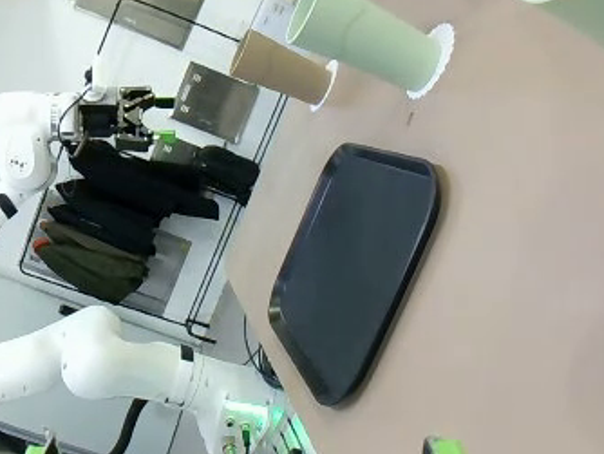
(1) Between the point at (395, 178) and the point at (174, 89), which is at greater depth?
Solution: The point at (174, 89)
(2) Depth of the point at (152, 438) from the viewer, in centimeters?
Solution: 465.9cm
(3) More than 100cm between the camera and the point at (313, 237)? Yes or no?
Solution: No
